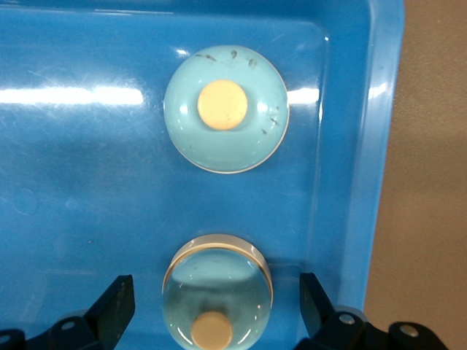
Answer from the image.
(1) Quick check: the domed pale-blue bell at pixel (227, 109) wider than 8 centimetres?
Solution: no
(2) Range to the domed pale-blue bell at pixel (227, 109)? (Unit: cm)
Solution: 11.2
